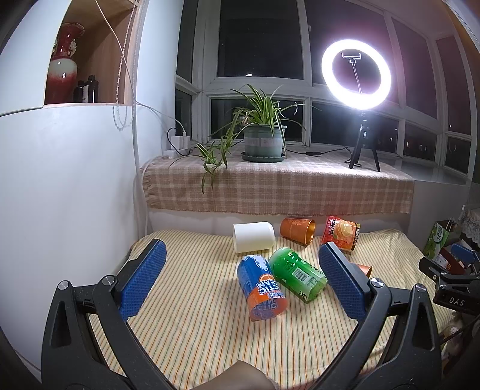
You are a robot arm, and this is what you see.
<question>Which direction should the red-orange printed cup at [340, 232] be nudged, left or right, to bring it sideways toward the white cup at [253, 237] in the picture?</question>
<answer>Left</answer>
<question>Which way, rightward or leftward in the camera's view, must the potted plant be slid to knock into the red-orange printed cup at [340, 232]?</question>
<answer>Rightward</answer>
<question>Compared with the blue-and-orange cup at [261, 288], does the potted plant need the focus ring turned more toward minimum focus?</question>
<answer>No</answer>
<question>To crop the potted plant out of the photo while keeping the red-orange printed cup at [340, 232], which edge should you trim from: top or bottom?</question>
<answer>Top</answer>
